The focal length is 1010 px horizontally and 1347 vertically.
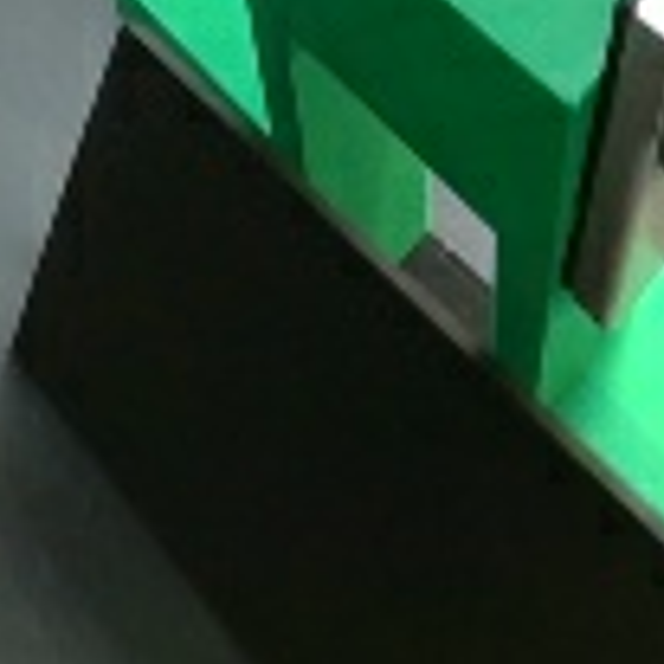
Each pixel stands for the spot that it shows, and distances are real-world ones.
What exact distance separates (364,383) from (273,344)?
1.6 cm

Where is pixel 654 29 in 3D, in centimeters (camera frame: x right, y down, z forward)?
(4.3, -3.1, 13.3)

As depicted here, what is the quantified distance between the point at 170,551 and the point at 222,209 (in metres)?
0.041

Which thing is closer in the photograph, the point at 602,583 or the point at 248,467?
the point at 602,583

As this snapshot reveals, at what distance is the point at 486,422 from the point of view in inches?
5.19

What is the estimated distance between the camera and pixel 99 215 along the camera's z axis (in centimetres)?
17.0

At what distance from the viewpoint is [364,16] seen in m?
0.170

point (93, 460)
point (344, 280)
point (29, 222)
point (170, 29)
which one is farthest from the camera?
point (170, 29)

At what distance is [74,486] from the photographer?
0.161 meters

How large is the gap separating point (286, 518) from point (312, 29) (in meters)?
0.070

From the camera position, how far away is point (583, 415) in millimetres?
204

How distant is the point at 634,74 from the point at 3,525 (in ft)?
0.331

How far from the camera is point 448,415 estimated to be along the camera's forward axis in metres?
0.135

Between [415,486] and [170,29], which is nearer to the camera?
[415,486]

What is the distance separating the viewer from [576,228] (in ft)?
0.540

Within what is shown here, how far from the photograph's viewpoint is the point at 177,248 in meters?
0.161

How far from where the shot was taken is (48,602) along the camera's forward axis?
0.455ft

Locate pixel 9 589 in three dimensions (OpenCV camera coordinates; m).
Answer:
(-0.043, 0.026, 0.136)

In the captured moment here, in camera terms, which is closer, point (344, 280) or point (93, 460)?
point (344, 280)

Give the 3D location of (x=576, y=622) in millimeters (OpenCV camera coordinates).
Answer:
(31, 27, 125)

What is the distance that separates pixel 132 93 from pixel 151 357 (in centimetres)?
3.3

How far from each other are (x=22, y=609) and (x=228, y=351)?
41 millimetres

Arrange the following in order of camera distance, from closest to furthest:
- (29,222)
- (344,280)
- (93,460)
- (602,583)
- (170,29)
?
(602,583) < (344,280) < (93,460) < (29,222) < (170,29)
